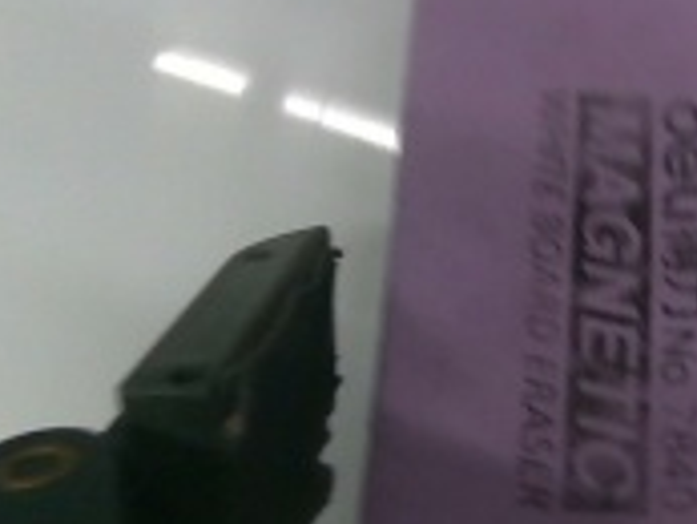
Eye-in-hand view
lens-to-spot at column 211, row 429 distance (centimeters):
6.9
distance camera to the spot at column 332, row 82 (centimeters):
14.0
proximity winner the spot at column 50, row 336 vs the spot at column 602, row 469:
spot at column 602, row 469
the spot at column 582, row 46 range from camera (centimeters):
8.7
the spot at column 191, row 340 depth from viewpoint (centimeters):
7.7
